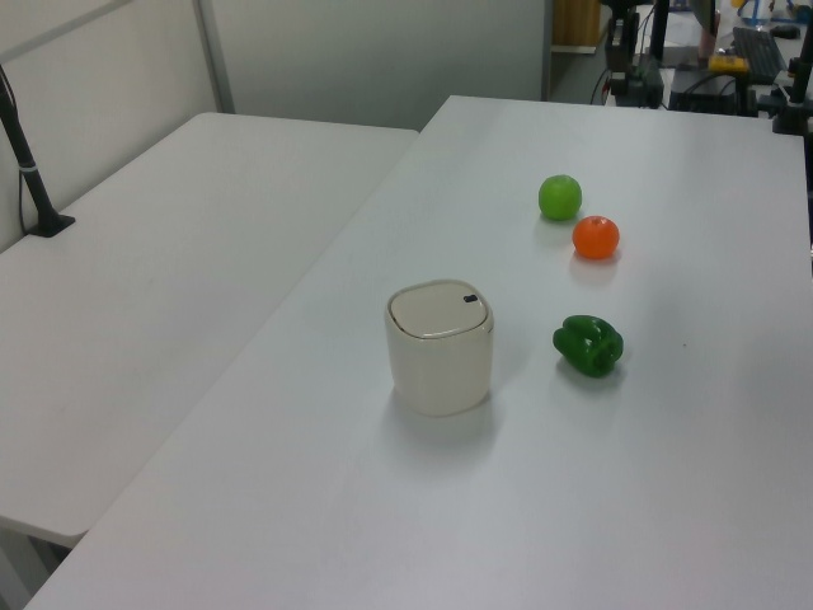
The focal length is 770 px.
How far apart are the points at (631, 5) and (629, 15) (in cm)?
1.6
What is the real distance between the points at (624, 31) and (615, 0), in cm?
4.0
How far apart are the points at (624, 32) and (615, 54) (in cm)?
2.9
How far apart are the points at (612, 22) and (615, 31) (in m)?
0.012
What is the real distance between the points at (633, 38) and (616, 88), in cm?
7.4
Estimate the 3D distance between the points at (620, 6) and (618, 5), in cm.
0.4
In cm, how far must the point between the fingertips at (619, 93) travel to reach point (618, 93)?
0.8
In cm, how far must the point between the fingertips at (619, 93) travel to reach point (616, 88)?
1.7
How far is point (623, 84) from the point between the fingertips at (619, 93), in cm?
2.4
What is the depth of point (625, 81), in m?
1.069
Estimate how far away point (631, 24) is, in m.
1.010
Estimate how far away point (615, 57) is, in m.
1.013
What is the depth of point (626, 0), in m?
0.978
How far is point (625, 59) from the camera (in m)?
1.012
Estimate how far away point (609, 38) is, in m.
1.032
